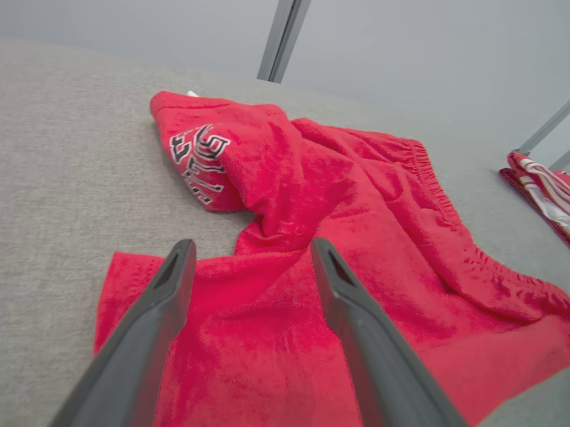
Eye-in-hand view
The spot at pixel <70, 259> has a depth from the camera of 13.7 centimeters.
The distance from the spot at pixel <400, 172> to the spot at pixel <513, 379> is 13.1 centimeters.
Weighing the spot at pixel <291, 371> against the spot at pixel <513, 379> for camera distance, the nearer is the spot at pixel <291, 371>.
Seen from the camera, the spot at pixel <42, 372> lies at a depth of 10.8 centimeters.
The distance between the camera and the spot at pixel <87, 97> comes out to 22.1 centimeters.
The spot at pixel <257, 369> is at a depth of 11.9 centimeters.
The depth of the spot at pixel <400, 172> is 21.3 centimeters.
